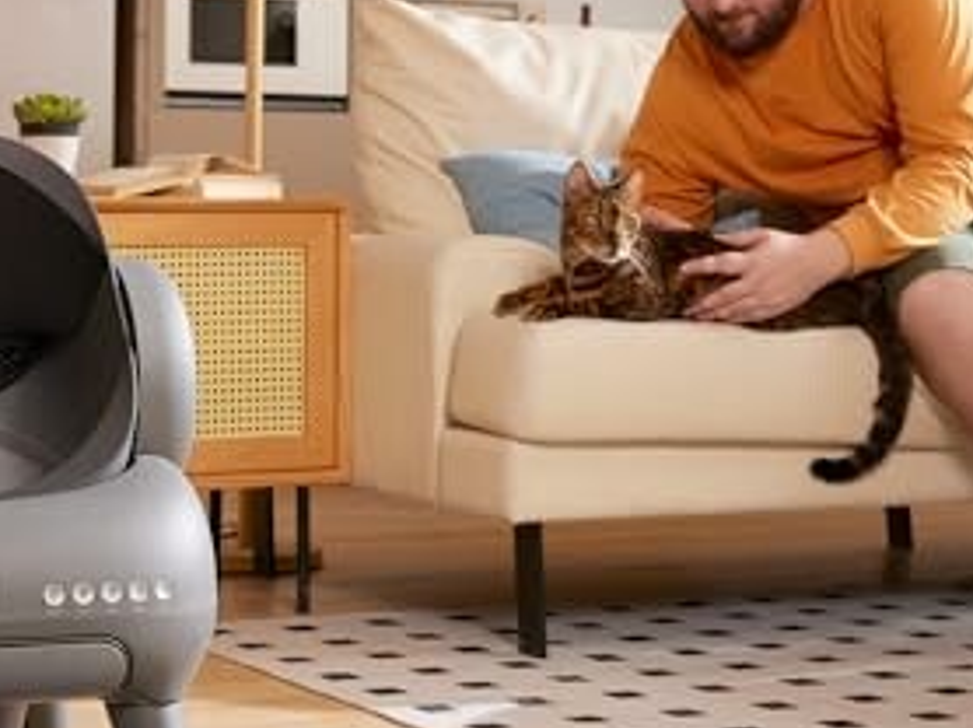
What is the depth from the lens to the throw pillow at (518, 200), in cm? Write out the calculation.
Edge pixels: (439, 163), (580, 163)
True size parallel to the image plane: about 19.6 cm
Size in pixels = 580 - 439 = 141 px
Focal length: about 2610 px
Depth = focal length * true size / size in pixels = 2610 * 19.6 / 141 = 362.8 cm
